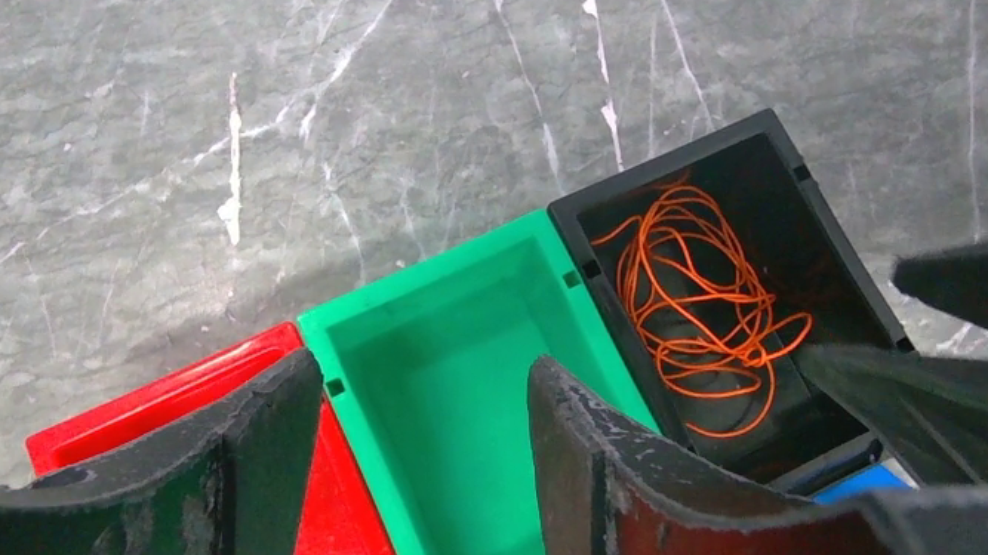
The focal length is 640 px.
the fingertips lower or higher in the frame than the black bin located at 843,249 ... Lower.
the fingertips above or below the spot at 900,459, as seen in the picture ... Above.
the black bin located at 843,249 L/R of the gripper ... Right.
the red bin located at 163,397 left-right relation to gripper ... Left.
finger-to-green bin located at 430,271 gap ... 13 cm.
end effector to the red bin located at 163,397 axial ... 5 cm.
